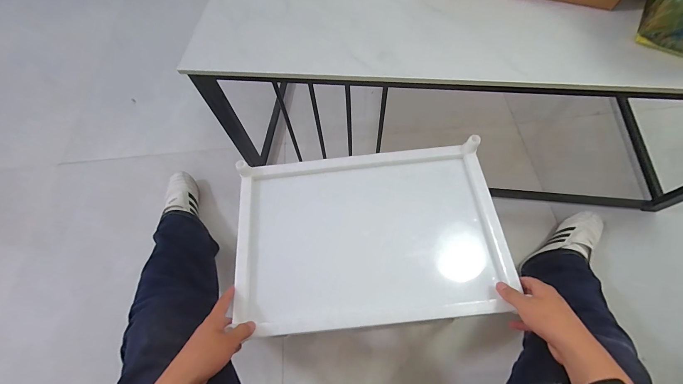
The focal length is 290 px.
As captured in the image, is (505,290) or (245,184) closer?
(505,290)

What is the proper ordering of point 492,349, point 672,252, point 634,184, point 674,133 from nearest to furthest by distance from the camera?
point 492,349
point 672,252
point 634,184
point 674,133

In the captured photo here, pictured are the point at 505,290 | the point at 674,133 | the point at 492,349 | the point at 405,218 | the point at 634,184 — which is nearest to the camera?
the point at 505,290

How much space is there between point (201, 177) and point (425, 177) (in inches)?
27.08

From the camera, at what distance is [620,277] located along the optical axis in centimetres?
84.4

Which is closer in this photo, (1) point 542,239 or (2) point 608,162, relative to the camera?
(1) point 542,239

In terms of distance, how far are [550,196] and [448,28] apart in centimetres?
74.6

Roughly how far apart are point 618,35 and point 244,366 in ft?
3.48

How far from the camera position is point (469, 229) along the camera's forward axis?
49.8 centimetres

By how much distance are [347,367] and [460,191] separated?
491 millimetres

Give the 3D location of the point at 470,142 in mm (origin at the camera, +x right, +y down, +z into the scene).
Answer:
(234, -89, 528)

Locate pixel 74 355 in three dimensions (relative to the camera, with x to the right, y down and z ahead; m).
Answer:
(-0.694, 0.425, 0.756)

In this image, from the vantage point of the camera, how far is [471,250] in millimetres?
485

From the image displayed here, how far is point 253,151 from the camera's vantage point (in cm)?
78.8

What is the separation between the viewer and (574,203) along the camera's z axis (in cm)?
94.5

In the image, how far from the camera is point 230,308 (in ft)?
1.46

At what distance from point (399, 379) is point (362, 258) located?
0.38 m

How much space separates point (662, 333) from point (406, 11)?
1.00 meters

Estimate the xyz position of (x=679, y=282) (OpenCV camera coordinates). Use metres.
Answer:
(0.851, 0.229, 0.734)

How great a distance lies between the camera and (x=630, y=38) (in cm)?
50.4

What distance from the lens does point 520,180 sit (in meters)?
0.89

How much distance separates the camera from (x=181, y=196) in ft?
2.61
